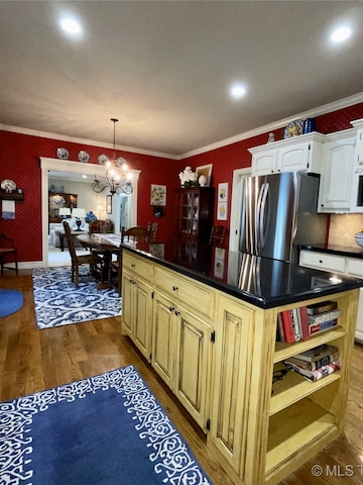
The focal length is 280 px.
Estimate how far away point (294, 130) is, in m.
3.639
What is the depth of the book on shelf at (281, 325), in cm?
129.7
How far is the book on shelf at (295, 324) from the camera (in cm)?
131.1
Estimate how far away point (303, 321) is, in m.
1.331
